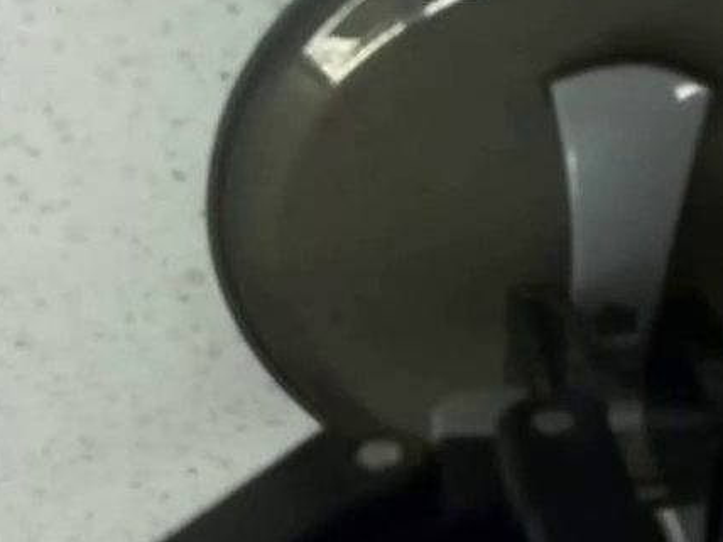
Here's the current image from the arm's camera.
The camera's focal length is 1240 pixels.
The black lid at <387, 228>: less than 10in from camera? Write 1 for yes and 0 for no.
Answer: 1
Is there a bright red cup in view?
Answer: No, there isn't.
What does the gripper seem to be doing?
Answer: It seems to be reaching for or handling the grey piece on the dark round object.
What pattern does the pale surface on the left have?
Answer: It is speckled with small, scattered darker flecks.
